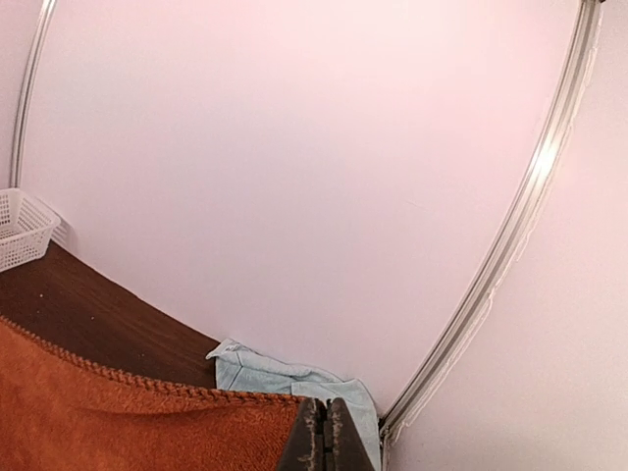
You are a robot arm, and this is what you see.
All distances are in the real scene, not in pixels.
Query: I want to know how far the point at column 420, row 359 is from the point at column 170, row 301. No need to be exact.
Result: Approx. 21in
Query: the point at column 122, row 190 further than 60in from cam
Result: No
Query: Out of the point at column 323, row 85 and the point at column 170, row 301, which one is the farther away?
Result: The point at column 170, row 301
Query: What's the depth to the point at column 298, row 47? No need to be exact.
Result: Approx. 20in
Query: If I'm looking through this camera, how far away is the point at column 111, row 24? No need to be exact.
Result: Approx. 22in
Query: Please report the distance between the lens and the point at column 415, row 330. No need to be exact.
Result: Approx. 23in
